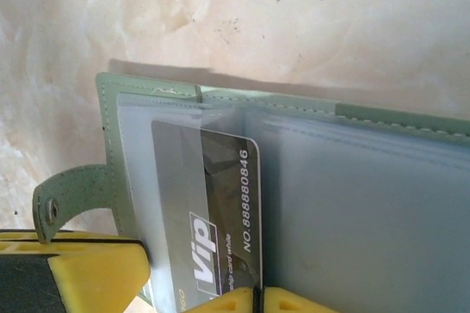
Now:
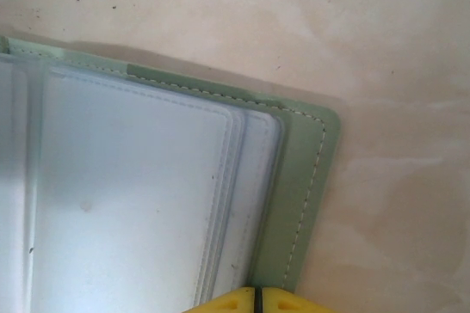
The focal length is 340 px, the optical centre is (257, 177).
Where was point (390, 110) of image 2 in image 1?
out of view
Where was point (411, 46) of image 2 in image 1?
out of view
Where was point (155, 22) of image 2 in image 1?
[380, 6]
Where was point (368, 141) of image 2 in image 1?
out of view
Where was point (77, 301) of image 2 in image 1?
out of view
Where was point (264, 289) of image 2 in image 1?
on the gripper
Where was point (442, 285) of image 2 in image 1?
out of view
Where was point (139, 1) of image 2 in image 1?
out of view
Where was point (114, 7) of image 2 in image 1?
out of view
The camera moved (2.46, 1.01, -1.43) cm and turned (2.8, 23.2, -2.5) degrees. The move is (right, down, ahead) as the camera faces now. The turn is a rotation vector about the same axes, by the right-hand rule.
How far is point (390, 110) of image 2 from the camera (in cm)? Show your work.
Same point in image 1: out of view, so can't triangulate
Depth ≈ 7.8 cm
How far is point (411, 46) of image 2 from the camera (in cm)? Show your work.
Same point in image 1: out of view, so can't triangulate
Depth ≈ 7.4 cm
